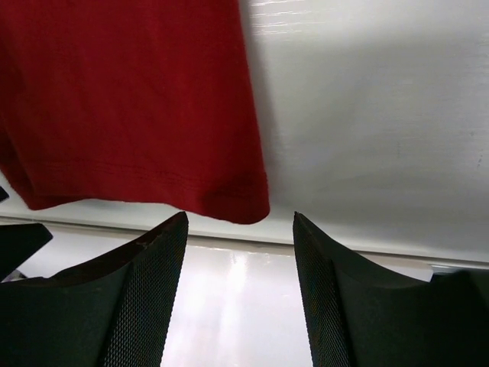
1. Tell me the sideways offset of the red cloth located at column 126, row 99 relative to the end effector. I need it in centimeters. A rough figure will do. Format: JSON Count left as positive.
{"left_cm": 5}
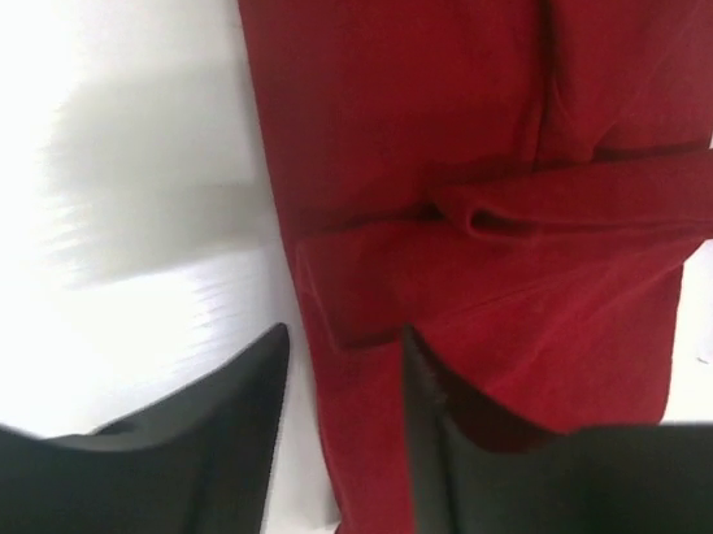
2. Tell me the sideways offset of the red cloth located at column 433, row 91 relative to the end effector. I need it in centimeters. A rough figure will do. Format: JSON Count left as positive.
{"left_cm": -3}
